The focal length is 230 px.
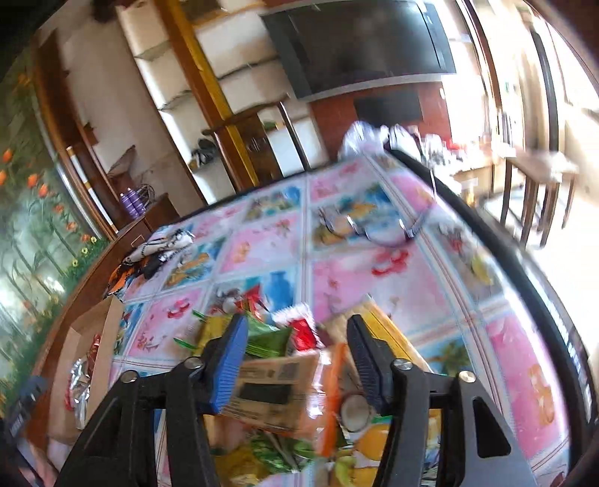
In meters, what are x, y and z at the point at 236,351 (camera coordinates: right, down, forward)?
(-0.026, 0.040, 0.091)

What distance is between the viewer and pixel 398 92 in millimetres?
1171

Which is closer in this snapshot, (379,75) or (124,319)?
(124,319)

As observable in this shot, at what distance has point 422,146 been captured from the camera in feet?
4.01

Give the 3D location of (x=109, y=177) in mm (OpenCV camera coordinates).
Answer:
(-1321, -573, 1153)

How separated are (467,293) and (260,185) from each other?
56.8cm

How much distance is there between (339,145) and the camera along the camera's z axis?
141.3 centimetres

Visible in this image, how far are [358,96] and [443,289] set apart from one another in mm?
1536

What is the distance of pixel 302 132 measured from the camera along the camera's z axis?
139.7cm

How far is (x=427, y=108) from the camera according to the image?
4.036ft

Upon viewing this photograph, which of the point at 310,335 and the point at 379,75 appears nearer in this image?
the point at 310,335

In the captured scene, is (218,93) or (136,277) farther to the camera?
(218,93)

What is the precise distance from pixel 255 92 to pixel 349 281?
4.882ft

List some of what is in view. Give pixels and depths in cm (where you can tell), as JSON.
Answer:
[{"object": "orange-edged clear packet", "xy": [284, 390]}, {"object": "table", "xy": [380, 293], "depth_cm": 21.5}]

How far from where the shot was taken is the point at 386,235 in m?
0.27

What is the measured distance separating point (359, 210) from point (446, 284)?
0.605ft

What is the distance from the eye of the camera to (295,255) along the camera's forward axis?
315 mm

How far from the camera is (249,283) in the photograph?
30.4 centimetres
